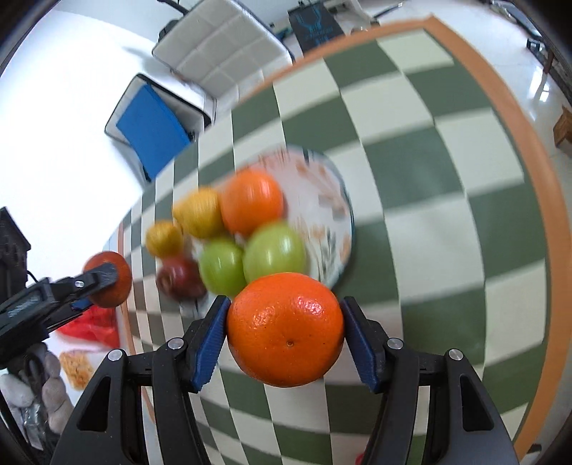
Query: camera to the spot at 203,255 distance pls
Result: 21.0 centimetres
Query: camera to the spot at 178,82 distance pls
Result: 125.4 centimetres
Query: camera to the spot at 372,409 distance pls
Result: 15.9 centimetres
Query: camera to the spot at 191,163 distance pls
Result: 33.8 centimetres
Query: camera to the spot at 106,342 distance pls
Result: 52.3 centimetres
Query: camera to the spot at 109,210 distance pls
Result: 78.8 centimetres
